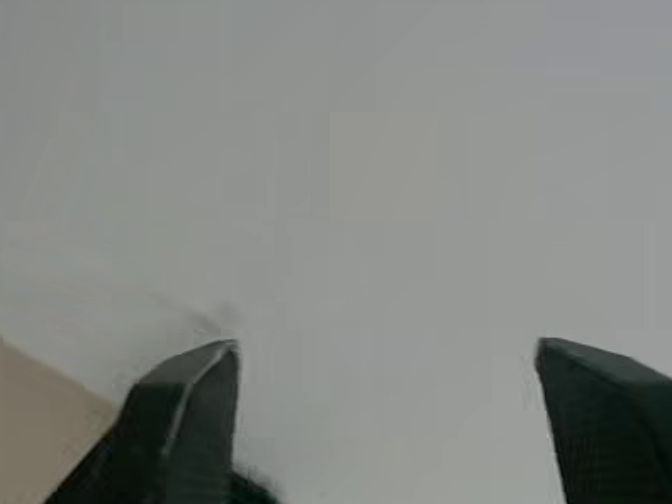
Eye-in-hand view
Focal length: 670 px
camera to the surface at (58, 494) distance pls
(1) 33 millimeters
(2) 65 millimeters
(2) 65 millimeters

In this picture, how far from the camera is the surface at (579, 384)?
(1) 88 millimeters
(2) 700 millimeters
(3) 351 millimeters
(4) 176 millimeters
(1) 88 millimeters

Quick sanity check: the surface at (577, 448) more than 220 millimeters out from the camera?
(1) No
(2) Yes
(1) No

distance from camera to the surface at (594, 389)?
(1) 118 millimeters
(2) 83 millimeters
(2) 83 millimeters

